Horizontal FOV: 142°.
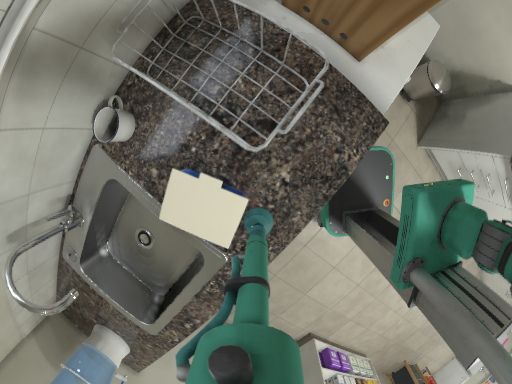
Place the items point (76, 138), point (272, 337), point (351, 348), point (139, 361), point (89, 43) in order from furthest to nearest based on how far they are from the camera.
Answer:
point (351, 348) → point (139, 361) → point (76, 138) → point (89, 43) → point (272, 337)

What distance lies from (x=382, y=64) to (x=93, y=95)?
0.784 meters

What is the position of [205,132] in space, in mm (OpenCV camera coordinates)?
(-115, -136, 448)

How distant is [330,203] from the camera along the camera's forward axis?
114.3 centimetres

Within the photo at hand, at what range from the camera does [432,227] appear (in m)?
0.428

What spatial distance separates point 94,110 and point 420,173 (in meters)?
2.025

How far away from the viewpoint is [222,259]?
51.2 cm

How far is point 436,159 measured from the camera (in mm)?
1248

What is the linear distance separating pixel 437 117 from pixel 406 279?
156.6 cm

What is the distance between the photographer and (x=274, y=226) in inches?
19.38

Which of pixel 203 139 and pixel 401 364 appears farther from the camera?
pixel 401 364

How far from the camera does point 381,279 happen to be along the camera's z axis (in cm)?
155.6

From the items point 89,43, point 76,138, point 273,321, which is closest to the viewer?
point 89,43

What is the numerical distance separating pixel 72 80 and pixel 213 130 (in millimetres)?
354

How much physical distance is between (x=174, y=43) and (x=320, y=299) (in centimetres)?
195.6

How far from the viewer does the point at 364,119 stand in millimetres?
429

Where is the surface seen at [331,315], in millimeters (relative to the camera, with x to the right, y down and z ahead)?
(727, 1189, 1652)

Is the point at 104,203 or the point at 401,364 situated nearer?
the point at 104,203

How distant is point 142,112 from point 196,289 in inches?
19.93

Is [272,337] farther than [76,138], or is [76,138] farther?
[76,138]

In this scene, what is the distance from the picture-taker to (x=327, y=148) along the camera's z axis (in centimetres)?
44.8

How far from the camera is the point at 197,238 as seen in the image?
1.644 feet

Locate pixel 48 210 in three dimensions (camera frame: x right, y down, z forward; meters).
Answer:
(-0.638, 0.057, 0.403)
